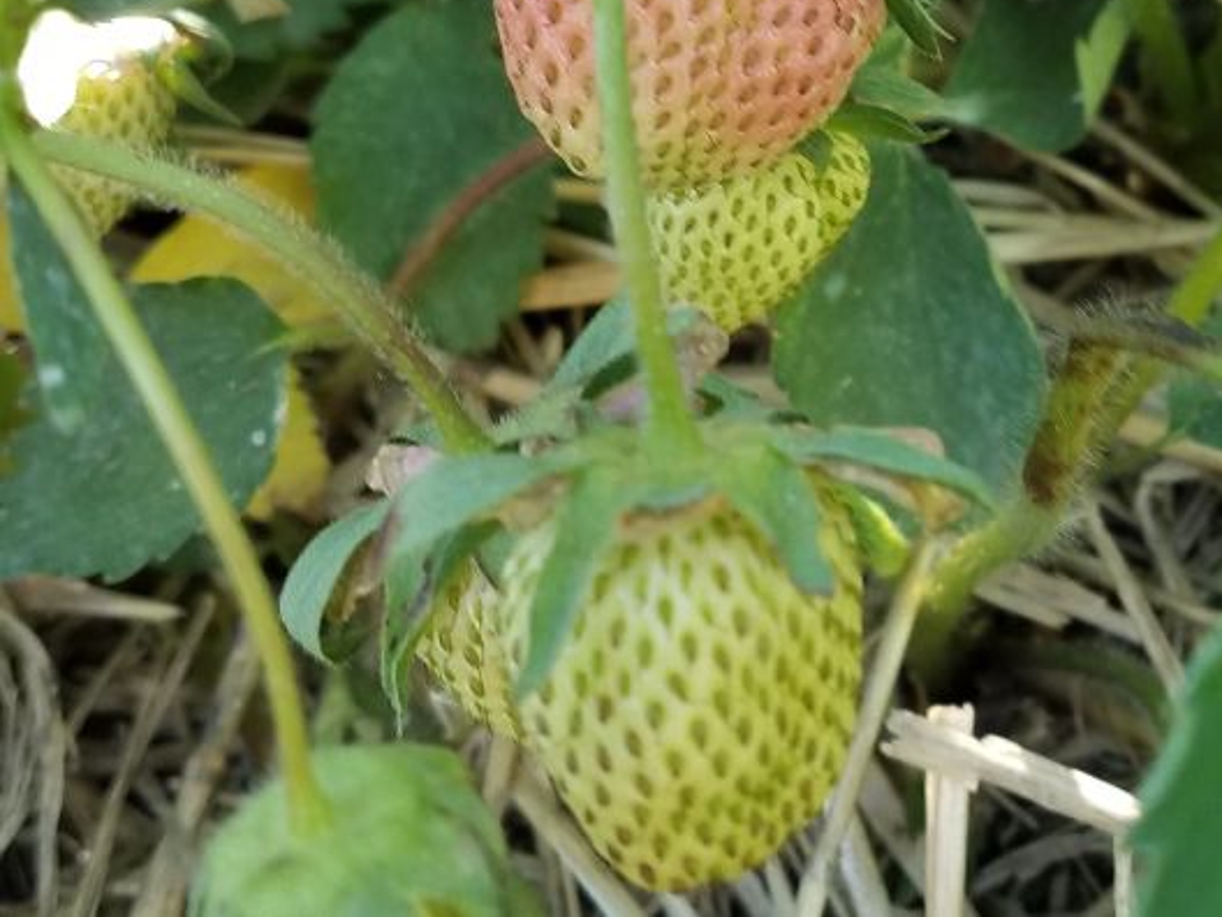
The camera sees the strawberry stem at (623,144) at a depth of 22.4 centimeters.
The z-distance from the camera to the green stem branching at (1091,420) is 27.0 centimeters.
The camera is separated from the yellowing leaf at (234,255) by 33.7 centimeters.
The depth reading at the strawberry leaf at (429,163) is 33.6 centimeters.
